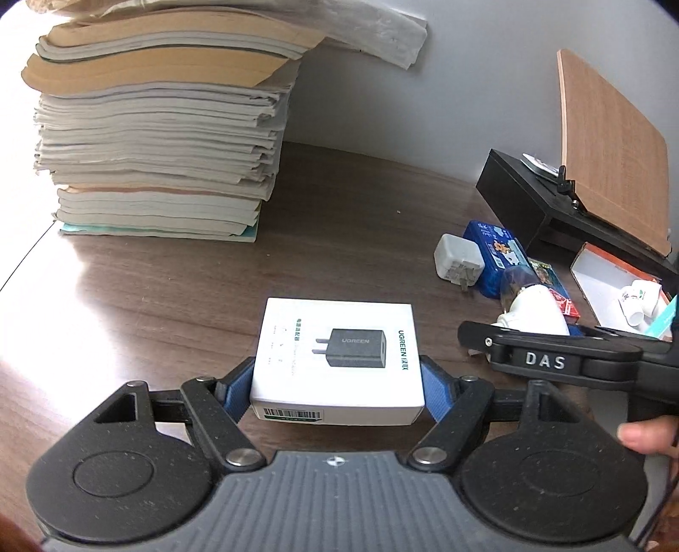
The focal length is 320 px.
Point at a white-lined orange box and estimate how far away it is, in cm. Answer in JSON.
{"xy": [611, 280], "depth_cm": 36.4}
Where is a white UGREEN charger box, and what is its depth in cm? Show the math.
Position in the image: (337, 359)
Opposite edges: (256, 359), (419, 367)
Apparent size = sqrt((419 - 256)**2 + (367 - 359)**2) = 163 px
Real size ~ 7.2 cm
Depth = focal length * real size / apparent size = 320 * 7.2 / 163 = 14.1 cm
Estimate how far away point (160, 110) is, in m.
0.165
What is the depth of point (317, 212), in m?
0.319
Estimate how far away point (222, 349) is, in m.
0.186
